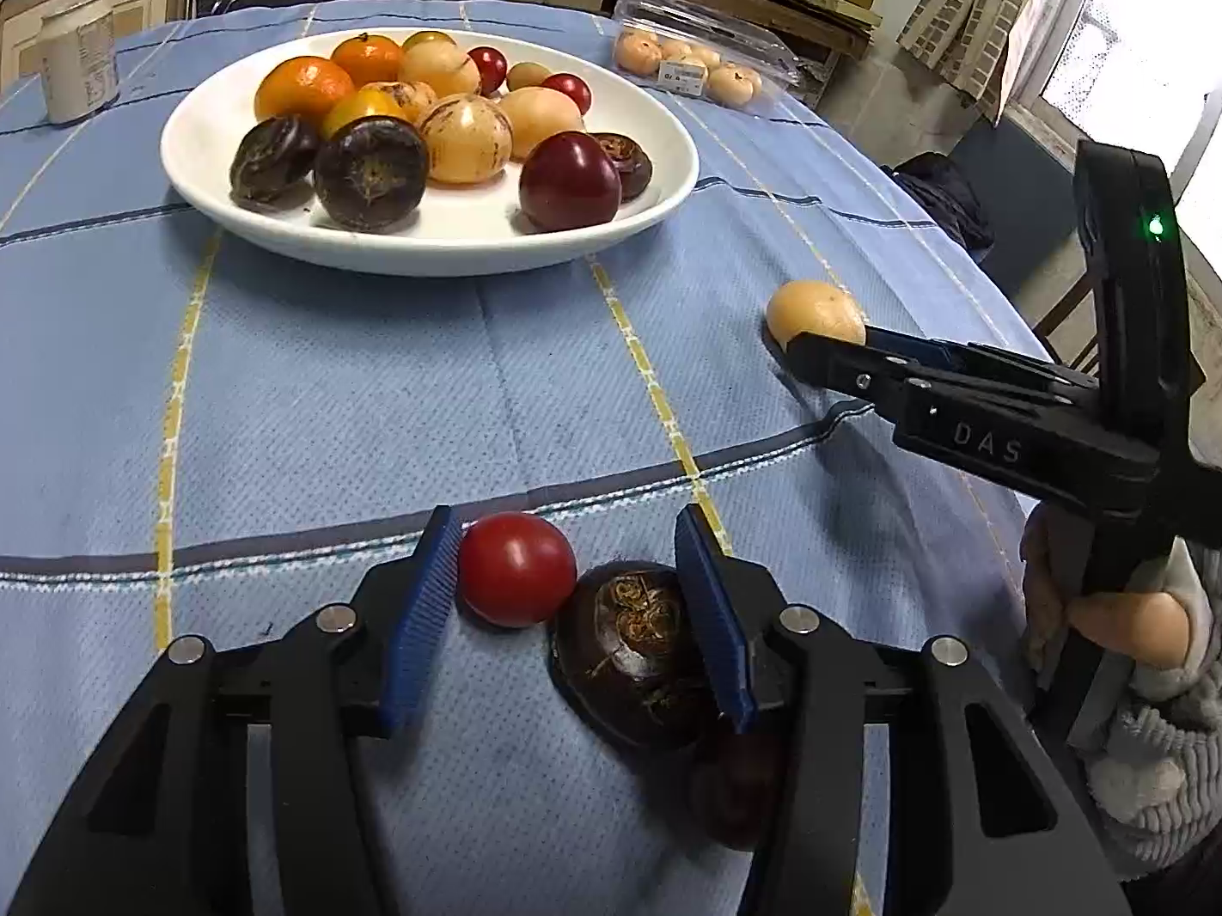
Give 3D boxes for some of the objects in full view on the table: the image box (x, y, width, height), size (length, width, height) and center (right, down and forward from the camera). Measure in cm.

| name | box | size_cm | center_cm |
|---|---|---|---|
| red cherry tomato | [459, 512, 118, 116] | [2.5, 2.2, 2.3] | [-2.2, 2.9, 12.1] |

